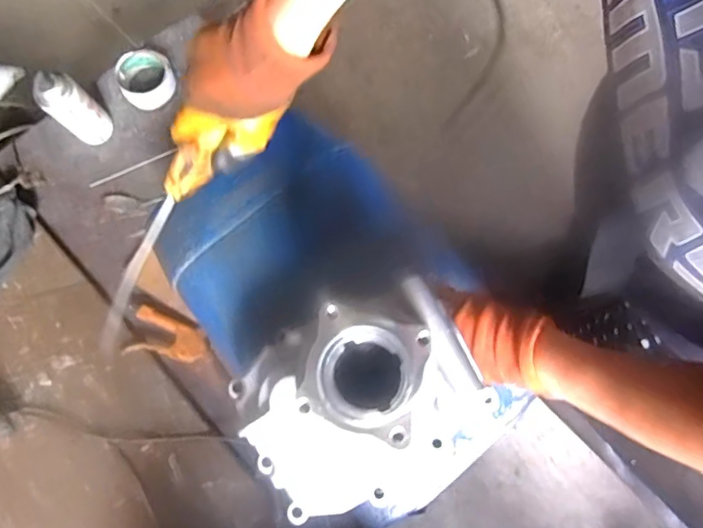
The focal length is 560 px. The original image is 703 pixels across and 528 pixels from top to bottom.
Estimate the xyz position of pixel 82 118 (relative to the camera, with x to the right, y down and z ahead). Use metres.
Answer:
(-0.419, -0.227, 0.868)

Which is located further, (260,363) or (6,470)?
(6,470)

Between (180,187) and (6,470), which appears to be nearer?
(180,187)

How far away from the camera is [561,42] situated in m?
1.46

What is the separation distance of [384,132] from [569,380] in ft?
3.74

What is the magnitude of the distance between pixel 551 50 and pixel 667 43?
1.38 m

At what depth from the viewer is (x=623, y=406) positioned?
15.16 inches

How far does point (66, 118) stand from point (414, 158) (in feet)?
2.89

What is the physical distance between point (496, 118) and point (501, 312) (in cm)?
112.5

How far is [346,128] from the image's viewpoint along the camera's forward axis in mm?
1451

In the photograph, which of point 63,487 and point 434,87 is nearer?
point 63,487

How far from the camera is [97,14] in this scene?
1461 millimetres

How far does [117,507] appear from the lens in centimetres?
78.8

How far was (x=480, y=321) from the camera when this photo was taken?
0.48 m

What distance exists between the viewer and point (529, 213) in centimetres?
146.7

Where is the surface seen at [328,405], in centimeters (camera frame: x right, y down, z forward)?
(-1.6, 10.2, 39.9)

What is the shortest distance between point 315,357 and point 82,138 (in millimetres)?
696

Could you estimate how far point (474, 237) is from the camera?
1.47m

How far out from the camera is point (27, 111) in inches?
43.73

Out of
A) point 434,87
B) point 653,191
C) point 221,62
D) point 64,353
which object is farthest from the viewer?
point 434,87

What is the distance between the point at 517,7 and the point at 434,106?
13.12 inches

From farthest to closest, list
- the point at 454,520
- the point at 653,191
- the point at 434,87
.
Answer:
the point at 434,87, the point at 454,520, the point at 653,191

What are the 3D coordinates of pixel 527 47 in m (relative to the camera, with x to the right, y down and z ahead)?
(0.468, -0.576, 1.465)
